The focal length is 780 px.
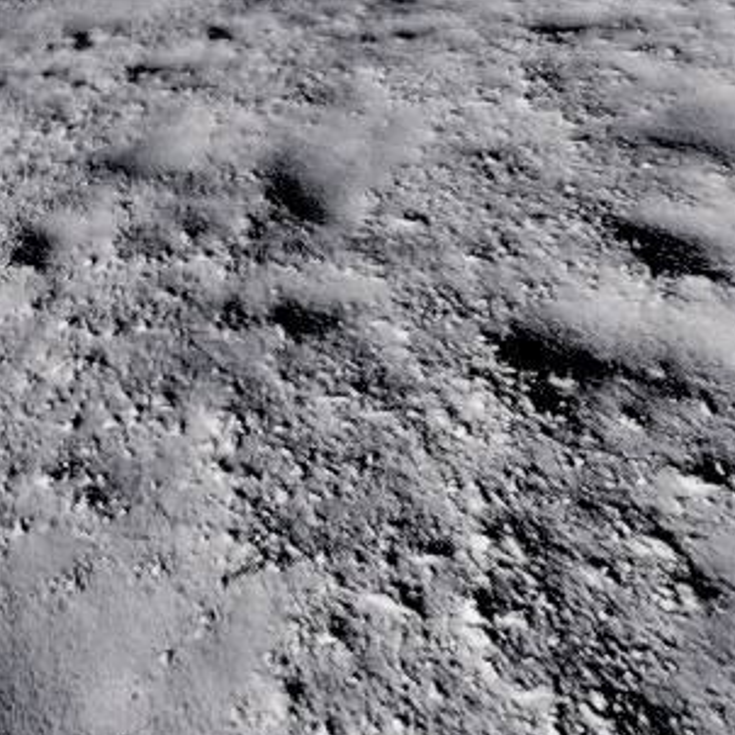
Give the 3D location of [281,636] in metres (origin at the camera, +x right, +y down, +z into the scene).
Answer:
(-0.35, 0.99, 3.08)

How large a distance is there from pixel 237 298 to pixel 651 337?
7.34 ft

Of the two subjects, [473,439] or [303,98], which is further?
[303,98]

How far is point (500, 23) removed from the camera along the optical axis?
23.2 ft

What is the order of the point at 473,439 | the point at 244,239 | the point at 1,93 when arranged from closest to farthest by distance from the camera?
the point at 473,439 < the point at 244,239 < the point at 1,93

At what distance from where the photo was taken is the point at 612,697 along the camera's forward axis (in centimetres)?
283

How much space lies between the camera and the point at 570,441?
3.57 m

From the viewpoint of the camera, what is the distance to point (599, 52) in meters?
6.25

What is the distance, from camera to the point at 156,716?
2.90 m

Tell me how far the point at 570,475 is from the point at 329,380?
1.23 meters

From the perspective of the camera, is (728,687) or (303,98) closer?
(728,687)

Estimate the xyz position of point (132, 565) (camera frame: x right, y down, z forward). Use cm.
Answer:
(-101, 83, 335)

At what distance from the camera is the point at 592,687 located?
9.38ft

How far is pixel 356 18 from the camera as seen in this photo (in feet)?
25.6

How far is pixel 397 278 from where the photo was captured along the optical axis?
14.9 ft

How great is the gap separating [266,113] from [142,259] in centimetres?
210

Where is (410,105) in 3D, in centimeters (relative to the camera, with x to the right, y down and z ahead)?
(33, -210, 609)

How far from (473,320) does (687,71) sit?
10.0 feet

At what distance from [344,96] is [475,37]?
144 centimetres

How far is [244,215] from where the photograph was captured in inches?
207

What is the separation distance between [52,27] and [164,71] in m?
3.41

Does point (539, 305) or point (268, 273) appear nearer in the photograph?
point (539, 305)

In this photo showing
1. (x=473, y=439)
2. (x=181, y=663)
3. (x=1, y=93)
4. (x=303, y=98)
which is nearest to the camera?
(x=181, y=663)
